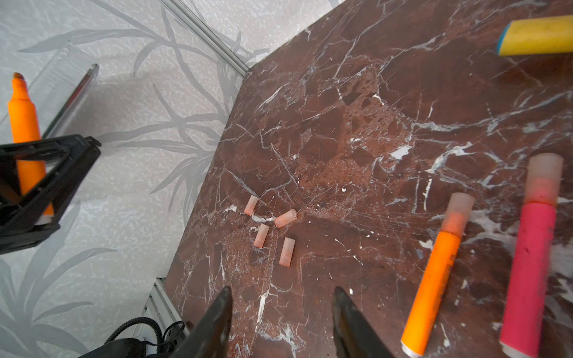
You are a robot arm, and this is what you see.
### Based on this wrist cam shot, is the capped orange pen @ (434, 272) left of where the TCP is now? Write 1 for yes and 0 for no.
0

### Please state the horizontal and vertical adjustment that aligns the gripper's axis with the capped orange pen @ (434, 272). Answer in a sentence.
Move the gripper 13.3 cm right and 5.3 cm down.

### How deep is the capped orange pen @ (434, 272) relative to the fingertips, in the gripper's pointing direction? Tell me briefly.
5.6 cm from the fingertips.

